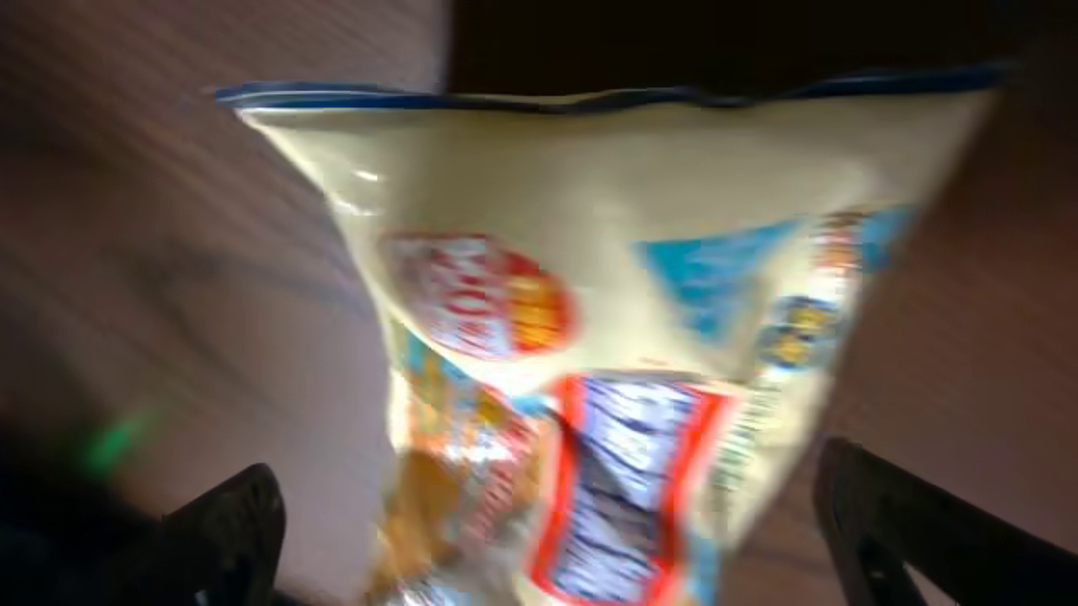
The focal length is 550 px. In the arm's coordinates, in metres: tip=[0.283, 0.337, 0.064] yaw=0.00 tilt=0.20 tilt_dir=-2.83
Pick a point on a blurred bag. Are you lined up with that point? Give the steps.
Blurred bag: pixel (624, 303)
Where the gripper would land: (571, 351)
Error right in the picture: about 0.012 m
Error up in the picture: about 0.014 m
Picture right, in the arm's axes = (cos(yaw), sin(yaw)) = (cos(0.00), sin(0.00)) = (1.000, 0.000)
Picture up, in the arm's axes = (-sin(yaw), cos(yaw)) = (0.000, 1.000)
Move = error right * picture right + error up * picture up = 0.012 * (1.000, 0.000) + 0.014 * (0.000, 1.000) = (0.012, 0.014) m
New position = tip + move = (0.283, 0.337) + (0.012, 0.014) = (0.295, 0.351) m
Distance to move = sqrt(0.012^2 + 0.014^2) = 0.018 m
Lined up (within 0.02 m)? 0.018 < 0.02, so yes
